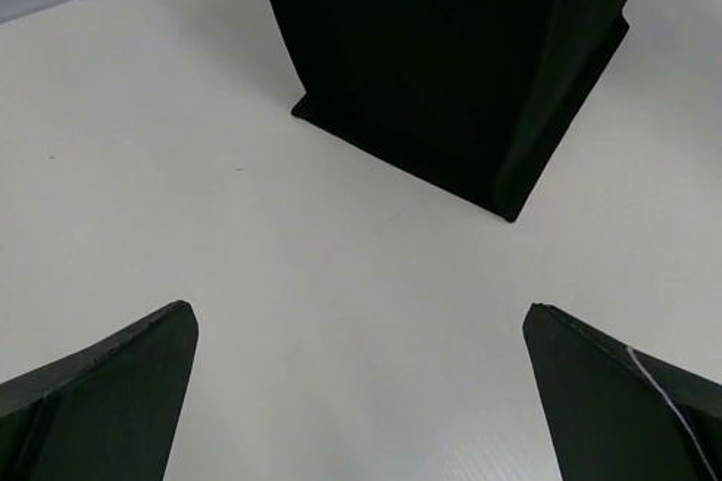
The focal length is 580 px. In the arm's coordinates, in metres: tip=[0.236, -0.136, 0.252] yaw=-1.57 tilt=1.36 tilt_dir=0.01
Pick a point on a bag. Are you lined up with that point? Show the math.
Bag: pixel (443, 36)
Going straight down, the gripper lands at: (375, 460)
Error right in the image ≈ 0.039 m
Error up in the image ≈ 0.207 m
Image right, in the arm's axes = (cos(yaw), sin(yaw)) = (cos(-1.57), sin(-1.57)) = (0.001, -1.000)
Image up, in the arm's axes = (-sin(yaw), cos(yaw)) = (1.000, 0.001)
Move = error right × image right + error up × image up = 0.039 × (0.001, -1.000) + 0.207 × (1.000, 0.001) = (0.207, -0.039) m
Goal = tip + move = (0.236, -0.136) + (0.207, -0.039) = (0.443, -0.175) m
Distance to move = √(0.207² + (-0.039)²) = 0.211 m
Lined up (within 0.02 m)? 0.211 ≥ 0.02, so no
